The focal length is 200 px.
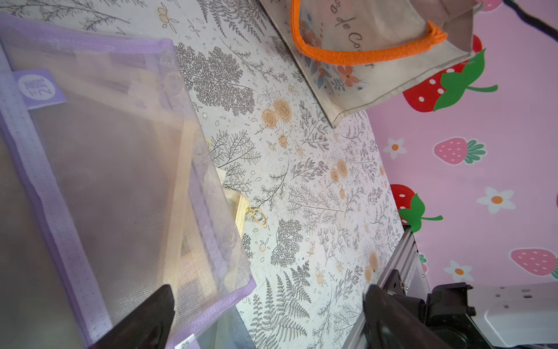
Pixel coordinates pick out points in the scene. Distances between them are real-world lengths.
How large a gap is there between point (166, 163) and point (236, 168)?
7.9 cm

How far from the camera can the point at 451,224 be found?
533 millimetres

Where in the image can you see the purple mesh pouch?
(121, 180)

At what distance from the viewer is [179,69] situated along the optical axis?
8.75 inches

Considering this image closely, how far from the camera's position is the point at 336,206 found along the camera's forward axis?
371 mm

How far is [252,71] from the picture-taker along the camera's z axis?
297 mm

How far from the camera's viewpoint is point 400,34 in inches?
8.62

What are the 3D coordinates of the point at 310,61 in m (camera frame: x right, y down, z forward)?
(0.072, -0.212, 0.369)

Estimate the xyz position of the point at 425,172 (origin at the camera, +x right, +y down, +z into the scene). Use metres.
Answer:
(0.428, -0.021, 0.543)

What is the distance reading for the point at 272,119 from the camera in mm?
306

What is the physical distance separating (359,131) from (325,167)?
20.3cm

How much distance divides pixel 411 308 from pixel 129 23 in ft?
1.855

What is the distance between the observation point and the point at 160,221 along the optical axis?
178 mm

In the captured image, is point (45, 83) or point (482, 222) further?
point (482, 222)

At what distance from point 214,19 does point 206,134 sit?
0.166m

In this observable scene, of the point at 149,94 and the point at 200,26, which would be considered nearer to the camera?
the point at 149,94

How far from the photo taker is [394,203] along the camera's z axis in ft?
1.834

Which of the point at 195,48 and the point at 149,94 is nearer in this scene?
the point at 149,94
